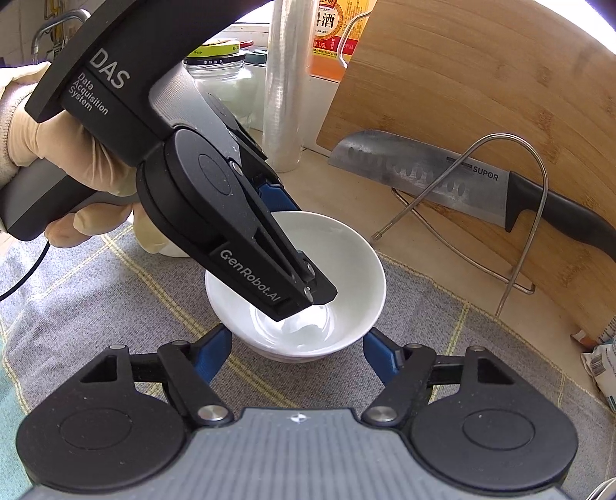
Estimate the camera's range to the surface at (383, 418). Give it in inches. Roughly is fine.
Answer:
2
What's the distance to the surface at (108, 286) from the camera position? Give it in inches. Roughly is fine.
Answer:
8
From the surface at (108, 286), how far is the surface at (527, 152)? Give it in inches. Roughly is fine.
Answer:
14
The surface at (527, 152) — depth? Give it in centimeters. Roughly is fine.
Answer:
16
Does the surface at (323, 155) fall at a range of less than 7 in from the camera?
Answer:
Nope.
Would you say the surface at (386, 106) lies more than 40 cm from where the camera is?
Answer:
Nope.
